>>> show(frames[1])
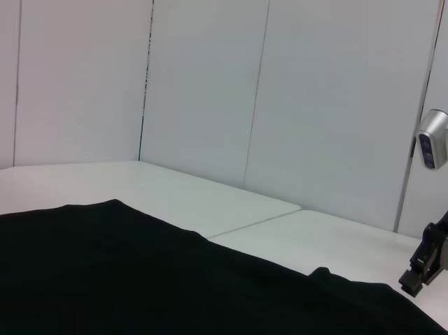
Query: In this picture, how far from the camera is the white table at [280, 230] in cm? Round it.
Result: 79 centimetres
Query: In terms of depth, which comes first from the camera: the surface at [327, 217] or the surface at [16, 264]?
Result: the surface at [16, 264]
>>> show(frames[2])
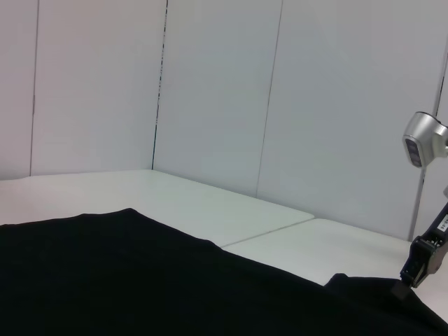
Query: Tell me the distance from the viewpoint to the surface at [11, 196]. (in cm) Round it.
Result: 83 centimetres
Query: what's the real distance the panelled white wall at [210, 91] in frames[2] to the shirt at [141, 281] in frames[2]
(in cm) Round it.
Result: 75 centimetres
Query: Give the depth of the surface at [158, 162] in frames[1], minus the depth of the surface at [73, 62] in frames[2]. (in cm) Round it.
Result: 21 centimetres
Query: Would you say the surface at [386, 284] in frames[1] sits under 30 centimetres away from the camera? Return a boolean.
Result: false
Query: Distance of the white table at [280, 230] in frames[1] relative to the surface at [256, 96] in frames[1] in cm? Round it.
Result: 41 centimetres
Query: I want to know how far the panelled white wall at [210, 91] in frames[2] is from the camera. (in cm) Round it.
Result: 118 centimetres
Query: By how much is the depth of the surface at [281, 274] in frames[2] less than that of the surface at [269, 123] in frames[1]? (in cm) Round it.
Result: 47 centimetres
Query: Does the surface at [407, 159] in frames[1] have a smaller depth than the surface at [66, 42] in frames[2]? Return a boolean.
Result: true
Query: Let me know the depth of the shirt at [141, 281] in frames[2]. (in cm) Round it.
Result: 53 centimetres
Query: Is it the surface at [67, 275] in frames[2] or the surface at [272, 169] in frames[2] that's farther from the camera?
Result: the surface at [272, 169] in frames[2]
